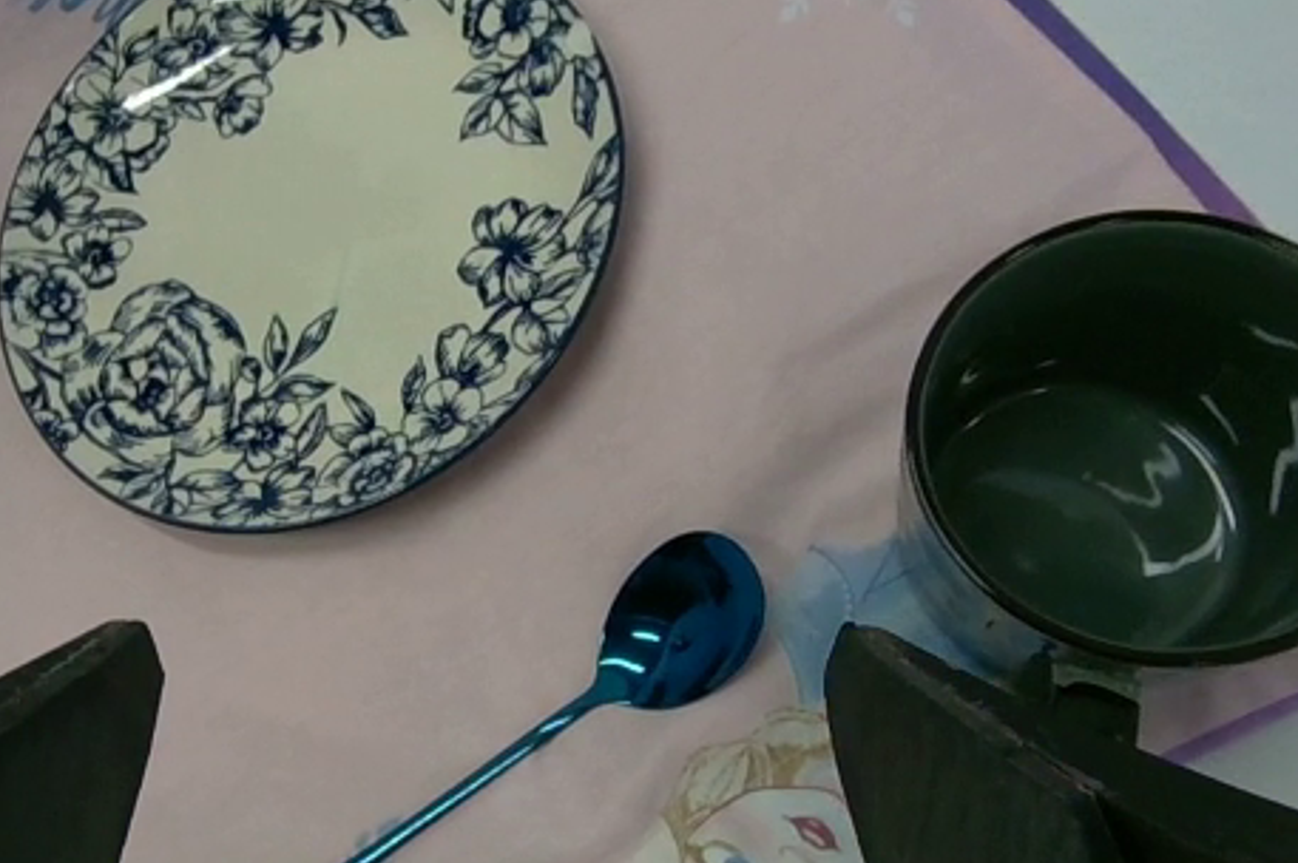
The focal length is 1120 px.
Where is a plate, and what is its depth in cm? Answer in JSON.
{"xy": [311, 211], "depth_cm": 37.0}
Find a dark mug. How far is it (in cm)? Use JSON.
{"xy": [1154, 438], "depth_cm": 27.8}
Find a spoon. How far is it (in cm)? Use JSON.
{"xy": [683, 623], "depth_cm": 28.5}
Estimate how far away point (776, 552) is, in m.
0.303
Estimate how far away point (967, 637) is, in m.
0.260
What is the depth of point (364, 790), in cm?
31.8
